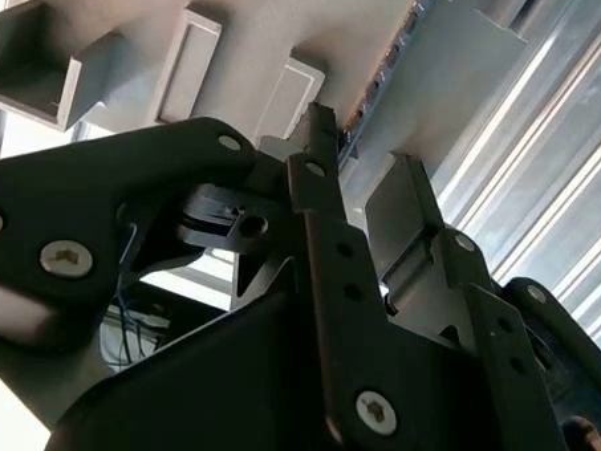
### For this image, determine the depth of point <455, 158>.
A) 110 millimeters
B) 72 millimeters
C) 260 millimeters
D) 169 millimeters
C)

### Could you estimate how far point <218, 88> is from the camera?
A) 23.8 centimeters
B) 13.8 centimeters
A)

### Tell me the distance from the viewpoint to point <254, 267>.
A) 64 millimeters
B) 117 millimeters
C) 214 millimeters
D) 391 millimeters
B)

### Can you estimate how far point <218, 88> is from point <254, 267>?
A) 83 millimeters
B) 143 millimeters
B)

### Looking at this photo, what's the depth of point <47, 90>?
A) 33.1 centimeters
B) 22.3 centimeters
B)

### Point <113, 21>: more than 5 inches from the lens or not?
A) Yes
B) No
A)

